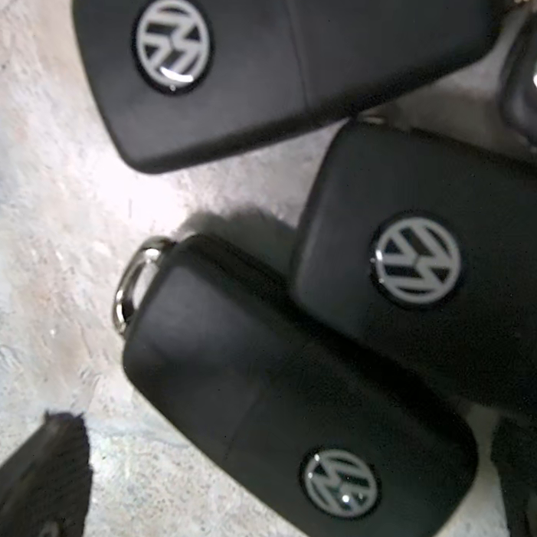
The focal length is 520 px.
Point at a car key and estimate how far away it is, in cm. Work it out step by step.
Location: (301, 409)
Opposite edges: (145, 294), (447, 521)
Size in pixels = √((447 − 145)² + (521 − 294)²) = 378 px
True size ≈ 6.1 cm
Distance = focal length × true size ÷ size in pixels = 520 × 6.1 ÷ 378 = 8.4 cm
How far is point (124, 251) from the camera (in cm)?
10.8
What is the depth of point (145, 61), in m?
0.083
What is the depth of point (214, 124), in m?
0.083
